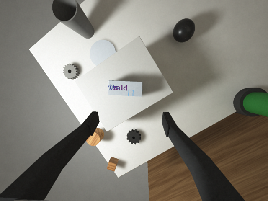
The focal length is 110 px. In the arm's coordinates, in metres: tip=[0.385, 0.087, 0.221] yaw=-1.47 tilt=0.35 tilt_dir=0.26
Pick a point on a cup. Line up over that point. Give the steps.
Cup: pixel (77, 22)
Where the gripper would land: (137, 102)
Error right in the picture ≈ -0.157 m
Error up in the picture ≈ 0.209 m
Picture right, in the arm's axes = (cos(yaw), sin(yaw)) = (cos(-1.47), sin(-1.47)) = (0.101, -0.995)
Picture up, in the arm's axes = (-sin(yaw), cos(yaw)) = (0.995, 0.101)
Move = error right * picture right + error up * picture up = -0.157 * (0.101, -0.995) + 0.209 * (0.995, 0.101) = (0.192, 0.177) m
Goal = tip + move = (0.385, 0.087) + (0.192, 0.177) = (0.577, 0.264) m
Distance to move = sqrt(0.192^2 + 0.177^2) = 0.261 m
Lined up before the move (within 0.02 m)? 0.261 >= 0.02, so no
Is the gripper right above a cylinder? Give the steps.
Cylinder: pixel (96, 137)
Where the gripper would land: (137, 102)
Error right in the picture ≈ -0.144 m
Error up in the picture ≈ -0.127 m
Picture right, in the arm's axes = (cos(yaw), sin(yaw)) = (cos(-1.47), sin(-1.47)) = (0.101, -0.995)
Picture up, in the arm's axes = (-sin(yaw), cos(yaw)) = (0.995, 0.101)
Move = error right * picture right + error up * picture up = -0.144 * (0.101, -0.995) + (-0.127) * (0.995, 0.101) = (-0.141, 0.130) m
Goal = tip + move = (0.385, 0.087) + (-0.141, 0.130) = (0.244, 0.217) m
Distance to move = sqrt((-0.141)^2 + 0.130^2) = 0.192 m
Lined up (within 0.02 m)? 0.192 >= 0.02, so no
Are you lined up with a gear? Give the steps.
Gear: pixel (133, 138)
Where the gripper would land: (137, 102)
Error right in the picture ≈ -0.019 m
Error up in the picture ≈ -0.138 m
Picture right, in the arm's axes = (cos(yaw), sin(yaw)) = (cos(-1.47), sin(-1.47)) = (0.101, -0.995)
Picture up, in the arm's axes = (-sin(yaw), cos(yaw)) = (0.995, 0.101)
Move = error right * picture right + error up * picture up = -0.019 * (0.101, -0.995) + (-0.138) * (0.995, 0.101) = (-0.139, 0.005) m
Goal = tip + move = (0.385, 0.087) + (-0.139, 0.005) = (0.246, 0.092) m
Distance to move = sqrt((-0.139)^2 + 0.005^2) = 0.139 m
Lined up (within 0.02 m)? 0.139 >= 0.02, so no
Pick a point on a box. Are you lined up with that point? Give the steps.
Box: pixel (125, 88)
Where the gripper would land: (137, 102)
Error right in the picture ≈ -0.025 m
Error up in the picture ≈ 0.037 m
Picture right, in the arm's axes = (cos(yaw), sin(yaw)) = (cos(-1.47), sin(-1.47)) = (0.101, -0.995)
Picture up, in the arm's axes = (-sin(yaw), cos(yaw)) = (0.995, 0.101)
Move = error right * picture right + error up * picture up = -0.025 * (0.101, -0.995) + 0.037 * (0.995, 0.101) = (0.034, 0.029) m
Goal = tip + move = (0.385, 0.087) + (0.034, 0.029) = (0.419, 0.116) m
Distance to move = sqrt(0.034^2 + 0.029^2) = 0.045 m
Lined up (within 0.02 m)? 0.045 >= 0.02, so no
